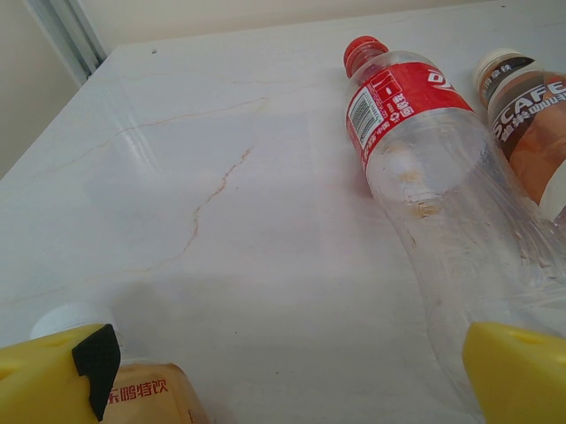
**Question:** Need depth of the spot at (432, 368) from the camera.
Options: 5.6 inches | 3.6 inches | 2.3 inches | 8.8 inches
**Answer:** 5.6 inches

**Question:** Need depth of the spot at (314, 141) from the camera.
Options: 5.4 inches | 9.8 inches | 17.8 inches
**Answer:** 9.8 inches

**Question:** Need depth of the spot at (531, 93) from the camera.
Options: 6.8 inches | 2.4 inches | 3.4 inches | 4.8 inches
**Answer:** 6.8 inches

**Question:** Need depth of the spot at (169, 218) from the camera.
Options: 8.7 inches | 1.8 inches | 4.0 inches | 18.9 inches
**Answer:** 8.7 inches

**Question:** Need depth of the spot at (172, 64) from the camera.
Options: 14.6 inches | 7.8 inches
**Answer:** 14.6 inches

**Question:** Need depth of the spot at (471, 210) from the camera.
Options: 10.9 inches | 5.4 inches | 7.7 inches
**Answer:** 5.4 inches

